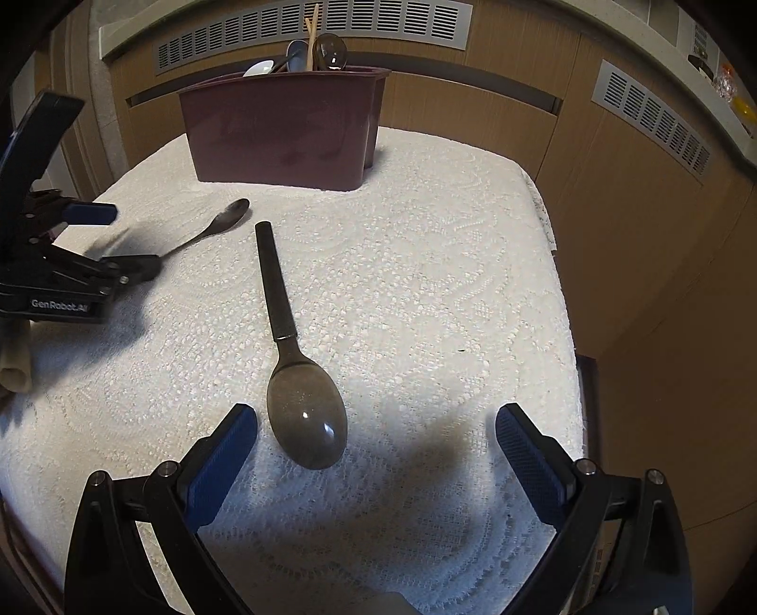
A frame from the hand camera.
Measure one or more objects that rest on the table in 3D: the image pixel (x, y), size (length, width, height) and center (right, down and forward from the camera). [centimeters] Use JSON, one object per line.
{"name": "large dark spoon", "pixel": [306, 412], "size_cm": [15.5, 2.8, 1.9], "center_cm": [-4.6, 0.0, 13.9]}

